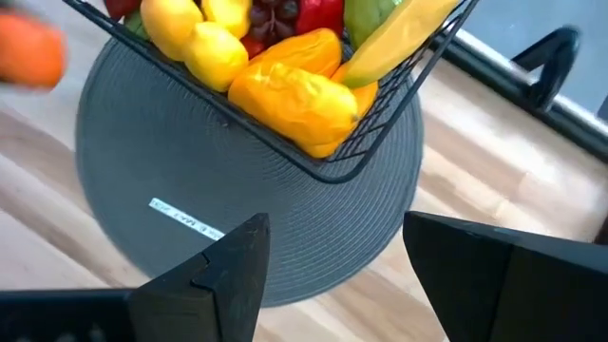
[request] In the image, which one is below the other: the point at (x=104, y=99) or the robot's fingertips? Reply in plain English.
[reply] In the image, the robot's fingertips are below the point at (x=104, y=99).
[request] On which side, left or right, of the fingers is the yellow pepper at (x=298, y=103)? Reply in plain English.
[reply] From the hand's current position, the yellow pepper at (x=298, y=103) is to the left.
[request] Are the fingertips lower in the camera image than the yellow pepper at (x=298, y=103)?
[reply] Yes.
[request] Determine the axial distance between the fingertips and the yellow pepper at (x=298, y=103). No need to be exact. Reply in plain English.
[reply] Projected onto the approach axis, the distance from the fingertips to the yellow pepper at (x=298, y=103) comes to 6 inches.
